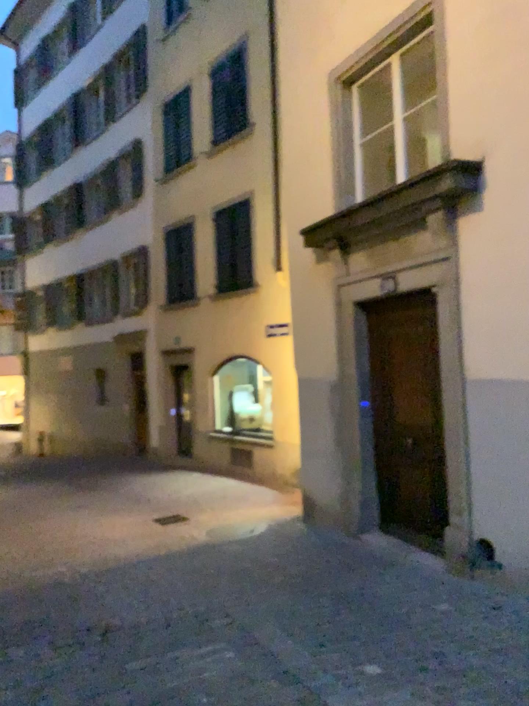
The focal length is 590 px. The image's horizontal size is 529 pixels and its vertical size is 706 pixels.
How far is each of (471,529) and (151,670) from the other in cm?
255

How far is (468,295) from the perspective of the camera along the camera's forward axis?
4453 mm

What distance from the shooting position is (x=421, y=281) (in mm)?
4961

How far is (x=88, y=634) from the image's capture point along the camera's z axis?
3.81 meters

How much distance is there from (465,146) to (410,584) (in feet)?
10.8

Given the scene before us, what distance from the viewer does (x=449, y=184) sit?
14.3 ft

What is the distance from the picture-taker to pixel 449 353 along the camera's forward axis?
469cm

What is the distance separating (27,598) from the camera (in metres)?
4.56

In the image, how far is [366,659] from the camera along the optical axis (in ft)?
10.5

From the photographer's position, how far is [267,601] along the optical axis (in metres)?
4.20

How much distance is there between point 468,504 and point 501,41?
11.1 feet

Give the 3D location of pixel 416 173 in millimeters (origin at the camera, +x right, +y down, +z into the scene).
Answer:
(1271, -1427, 4922)

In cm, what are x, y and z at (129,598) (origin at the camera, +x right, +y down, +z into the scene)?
(-100, 190, 443)

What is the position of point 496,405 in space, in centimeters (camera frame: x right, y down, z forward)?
(167, 43, 424)

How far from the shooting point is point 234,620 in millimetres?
3885

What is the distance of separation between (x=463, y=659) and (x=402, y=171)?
3.63m
